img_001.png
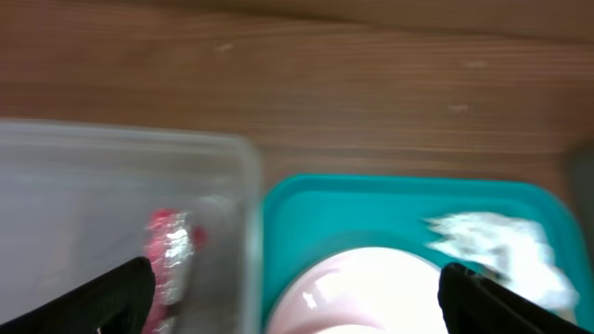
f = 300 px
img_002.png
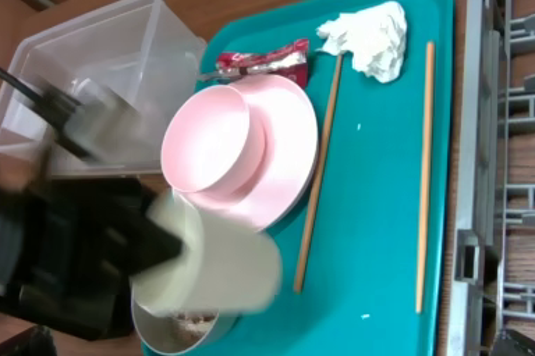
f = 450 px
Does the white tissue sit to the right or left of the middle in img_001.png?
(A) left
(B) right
B
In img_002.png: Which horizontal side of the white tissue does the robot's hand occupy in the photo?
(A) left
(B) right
A
